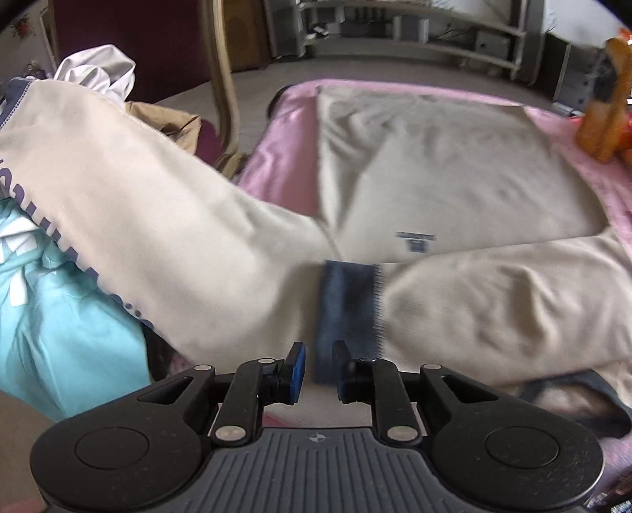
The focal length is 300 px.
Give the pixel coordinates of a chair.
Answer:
(221, 71)

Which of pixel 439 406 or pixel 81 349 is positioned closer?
pixel 439 406

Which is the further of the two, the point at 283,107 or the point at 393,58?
the point at 393,58

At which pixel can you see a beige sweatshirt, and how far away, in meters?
(434, 165), 0.297 meters

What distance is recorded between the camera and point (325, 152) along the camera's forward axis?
12.55 inches

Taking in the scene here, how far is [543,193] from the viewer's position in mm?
268

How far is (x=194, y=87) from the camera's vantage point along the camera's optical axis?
32.0cm

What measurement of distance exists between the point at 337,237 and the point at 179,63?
1.109ft

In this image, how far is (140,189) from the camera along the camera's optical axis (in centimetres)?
16.5

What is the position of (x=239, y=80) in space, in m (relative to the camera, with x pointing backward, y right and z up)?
(-1.601, -0.537, 1.327)

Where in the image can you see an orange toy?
(604, 118)

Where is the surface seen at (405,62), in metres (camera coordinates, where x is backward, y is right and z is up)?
(-1.654, 0.626, 1.571)

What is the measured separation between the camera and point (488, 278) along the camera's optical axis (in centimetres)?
21.1

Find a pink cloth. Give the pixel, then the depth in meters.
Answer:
[284,173], 0.303 meters

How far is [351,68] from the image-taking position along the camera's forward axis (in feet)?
5.120

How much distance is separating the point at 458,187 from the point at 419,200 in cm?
5.5

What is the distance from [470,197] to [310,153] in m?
0.186

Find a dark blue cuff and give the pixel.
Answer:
(347, 303)

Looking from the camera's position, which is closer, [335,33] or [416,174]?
[416,174]

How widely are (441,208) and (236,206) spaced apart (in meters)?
0.184

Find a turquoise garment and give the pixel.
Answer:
[51,316]

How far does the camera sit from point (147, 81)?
0.303m

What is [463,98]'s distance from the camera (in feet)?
1.368
